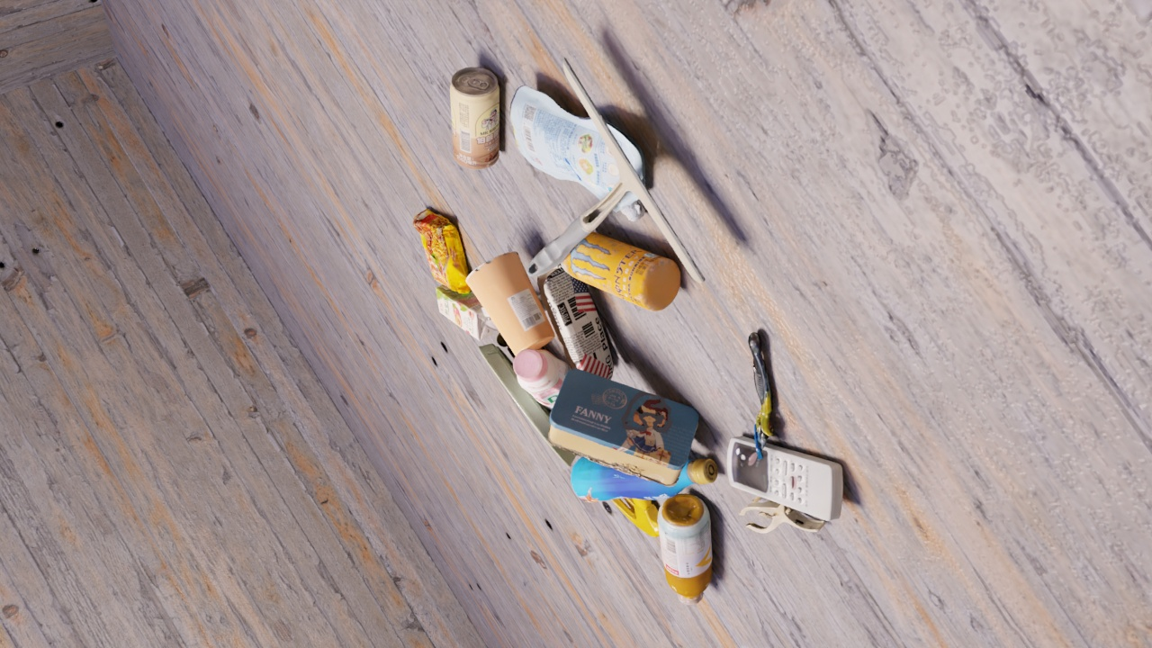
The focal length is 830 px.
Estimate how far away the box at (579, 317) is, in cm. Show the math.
Edges: (558, 268), (605, 377)
Physical size ≈ 14.9 cm
Size in the image = √((605 − 558)² + (377 − 268)²) = 119 px
Depth = focal length × physical size ÷ size in the image = 830 × 14.9 ÷ 119 = 103.9 cm
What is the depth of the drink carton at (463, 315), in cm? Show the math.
Edges: (436, 289), (498, 335)
Physical size ≈ 12.7 cm
Size in the image = √((498 − 436)² + (335 − 289)²) = 77 px
Depth = focal length × physical size ÷ size in the image = 830 × 12.7 ÷ 77 = 136.9 cm
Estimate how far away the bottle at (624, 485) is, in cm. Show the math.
Edges: (570, 478), (716, 479)
Physical size ≈ 18.9 cm
Size in the image = √((716 − 570)² + (479 − 478)²) = 146 px
Depth = focal length × physical size ÷ size in the image = 830 × 18.9 ÷ 146 = 107.4 cm
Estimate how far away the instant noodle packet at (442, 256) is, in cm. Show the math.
Edges: (429, 208), (461, 294)
Physical size ≈ 14.9 cm
Size in the image = √((461 − 429)² + (294 − 208)²) = 92 px
Depth = focal length × physical size ÷ size in the image = 830 × 14.9 ÷ 92 = 134.4 cm
